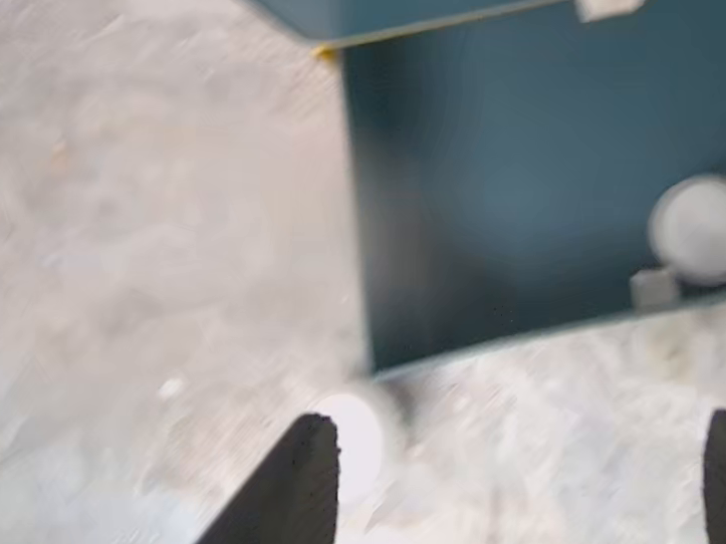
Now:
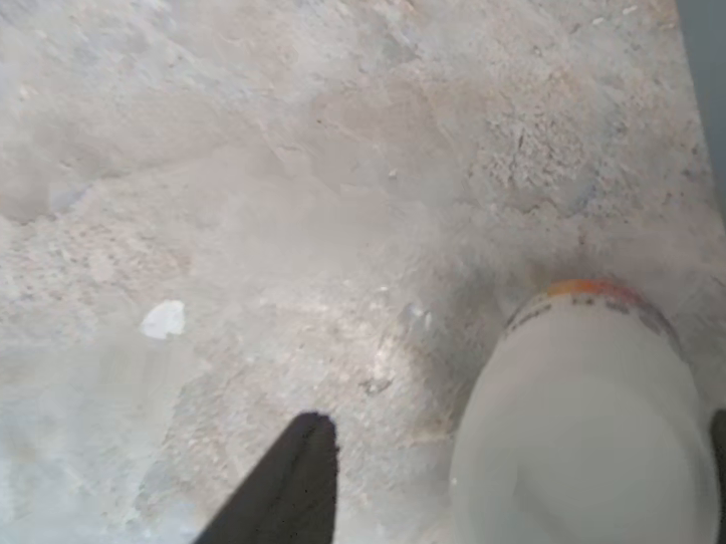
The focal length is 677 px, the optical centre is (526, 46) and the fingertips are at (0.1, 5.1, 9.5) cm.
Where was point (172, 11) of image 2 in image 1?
[195, 238]
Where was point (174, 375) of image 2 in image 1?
[171, 416]
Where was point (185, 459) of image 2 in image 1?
[170, 460]
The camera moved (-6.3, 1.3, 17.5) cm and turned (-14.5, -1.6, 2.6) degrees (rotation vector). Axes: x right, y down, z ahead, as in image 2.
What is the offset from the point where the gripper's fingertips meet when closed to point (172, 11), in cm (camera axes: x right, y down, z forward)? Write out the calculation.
Match in image 1: (195, 238)
Lens distortion: small
Without the rotation = (195, 238) rotated by (14.5, 1.6, -2.6) degrees = (236, 74)
Shift in x = 236 − 172 = 64 px
Pixels from centre = 236 − 526 = -290 px
Depth = (focal length × move right − pixels from centre × move ahead) ÷ shift = (677 × (-6.3) − (-290) × 17.5) ÷ 64 = (-4265.1 − (-5075)) ÷ 64 = 809.9 ÷ 64 = 12.7 cm
Right of the camera = (x − centre x) × depth ÷ focal length = (172 − 526) × 12.7 ÷ 677 = -6.6 cm
Down from the camera = (y − centre y) × depth ÷ focal length = (11 − 46) × 12.7 ÷ 677 = -0.7 cm
Offset = (right, down, depth) − fingertips = (-6.6, -0.7, 12.7) − (0.1, 5.1, 9.5) = (-6.7, -5.8, 3.2) cm
If I closed now, would that point be between the fingertips? no
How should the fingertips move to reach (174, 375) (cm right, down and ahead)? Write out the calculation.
Match in image 1: (171, 416)
Lens distortion: small, but non-square pixels can throw off triangulation
Depth by eye ≈ 12.8 cm
Right of the camera ≈ -6.7 cm
Down from the camera ≈ 5.8 cm
Offset = (right, down, depth) − fingertips = (-6.7, 5.8, 12.8) − (0.1, 5.1, 9.5) = (-6.8, 0.7, 3.3) cm
If I closed now, would that point be between the fingertips? no
